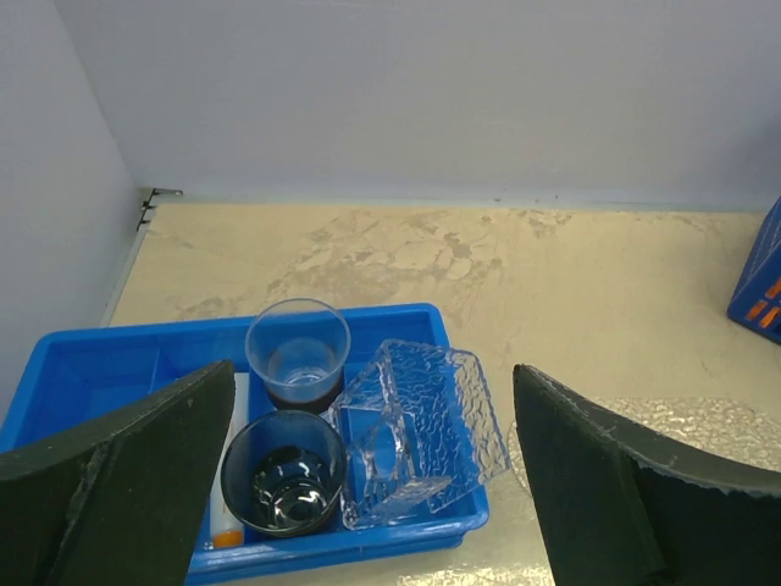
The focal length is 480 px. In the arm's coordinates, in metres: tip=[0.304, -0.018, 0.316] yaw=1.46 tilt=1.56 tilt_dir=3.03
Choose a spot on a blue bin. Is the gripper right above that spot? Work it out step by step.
Blue bin: pixel (86, 372)
Where the gripper would land: (369, 548)
Offset right in the picture ≈ -0.267 m
Offset up in the picture ≈ 0.153 m
Picture right, in the arm's axes = (cos(yaw), sin(yaw)) = (cos(1.46), sin(1.46)) = (0.111, 0.994)
Picture up, in the arm's axes = (-sin(yaw), cos(yaw)) = (-0.994, 0.111)
Move = offset right × picture right + offset up × picture up = -0.267 × (0.111, 0.994) + 0.153 × (-0.994, 0.111) = (-0.182, -0.248) m
New position = tip + move = (0.304, -0.018) + (-0.182, -0.248) = (0.122, -0.266) m
Length of the move = √((-0.182)² + (-0.248)²) = 0.308 m
Lined up (within 0.02 m)? 0.308 ≥ 0.02, so no
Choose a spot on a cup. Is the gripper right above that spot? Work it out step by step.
Cup: pixel (297, 344)
Where the gripper would land: (369, 548)
Offset right in the picture ≈ -0.070 m
Offset up in the picture ≈ 0.165 m
Picture right, in the arm's axes = (cos(yaw), sin(yaw)) = (cos(1.46), sin(1.46)) = (0.111, 0.994)
Picture up, in the arm's axes = (-sin(yaw), cos(yaw)) = (-0.994, 0.111)
Move = offset right × picture right + offset up × picture up = -0.070 × (0.111, 0.994) + 0.165 × (-0.994, 0.111) = (-0.172, -0.051) m
New position = tip + move = (0.304, -0.018) + (-0.172, -0.051) = (0.132, -0.069) m
Length of the move = √((-0.172)² + (-0.051)²) = 0.179 m
Lined up (within 0.02 m)? 0.179 ≥ 0.02, so no
